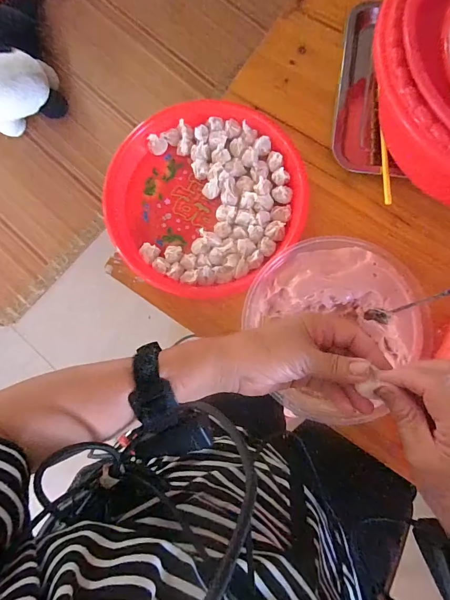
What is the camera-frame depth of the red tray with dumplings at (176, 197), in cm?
50.5
